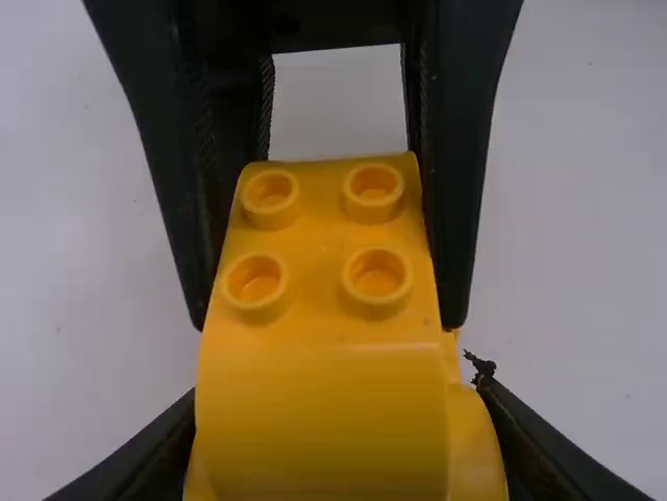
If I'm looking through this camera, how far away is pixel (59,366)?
about 11.4 centimetres
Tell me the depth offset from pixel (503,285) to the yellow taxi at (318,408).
about -7.2 centimetres
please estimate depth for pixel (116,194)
about 15.3 centimetres
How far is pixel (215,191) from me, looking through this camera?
about 6.9 centimetres
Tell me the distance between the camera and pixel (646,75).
about 20.0 centimetres
